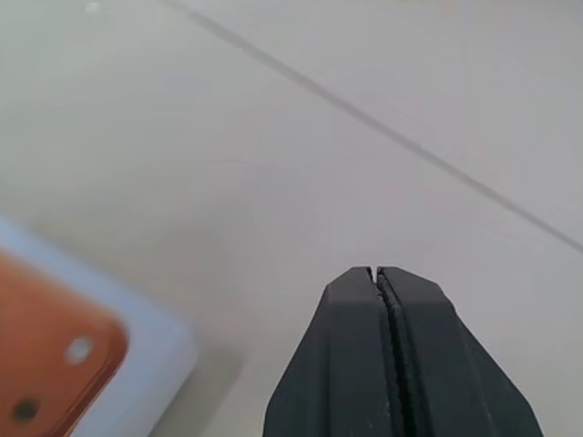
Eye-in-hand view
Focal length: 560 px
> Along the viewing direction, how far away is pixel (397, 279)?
0.084 m
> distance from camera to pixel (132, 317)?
0.170 m
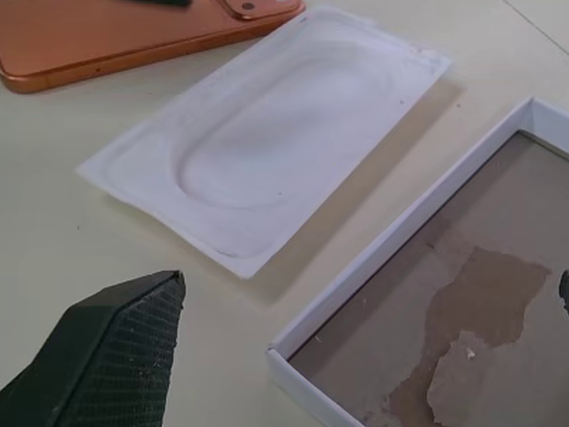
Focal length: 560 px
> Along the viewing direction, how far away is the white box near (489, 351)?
0.204 m
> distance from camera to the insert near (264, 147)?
0.257 m
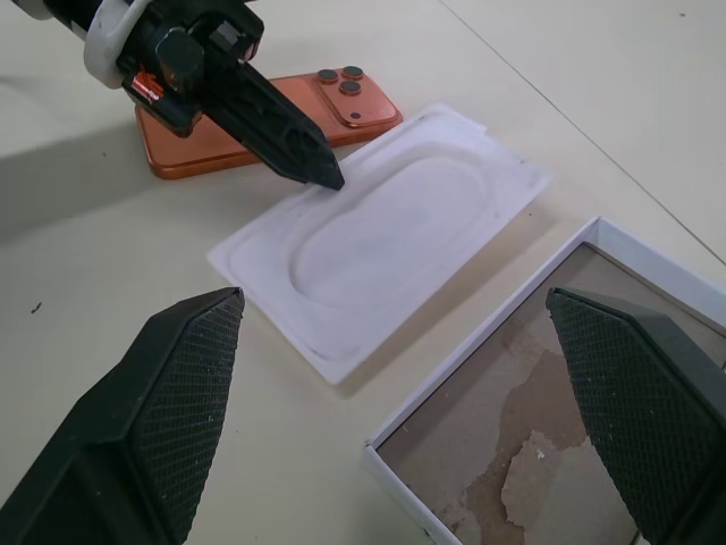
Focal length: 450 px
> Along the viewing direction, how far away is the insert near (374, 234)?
0.239 m
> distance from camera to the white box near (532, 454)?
0.191 m
